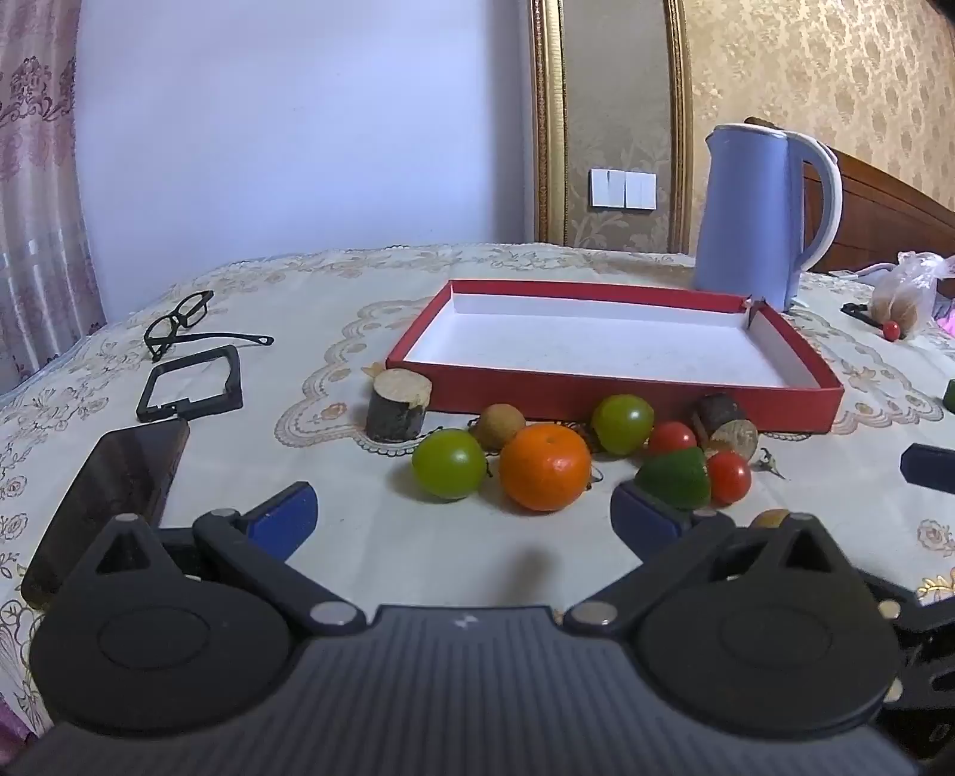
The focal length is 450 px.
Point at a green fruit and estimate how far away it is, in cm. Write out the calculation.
Pixel: (449, 464)
Edge pixels: (416, 483), (480, 446)
Size in the image = sqrt((480 - 416)^2 + (483 - 446)^2) = 74 px
Actual size ≈ 3.5 cm
Depth = focal length * actual size / size in the image = 450 * 3.5 / 74 = 21.3 cm
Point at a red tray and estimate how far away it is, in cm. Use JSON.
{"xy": [597, 343], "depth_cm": 36.8}
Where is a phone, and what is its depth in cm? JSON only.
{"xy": [107, 496], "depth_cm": 19.0}
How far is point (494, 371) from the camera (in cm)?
26.1
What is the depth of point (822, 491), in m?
0.189
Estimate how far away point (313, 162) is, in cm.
92.0
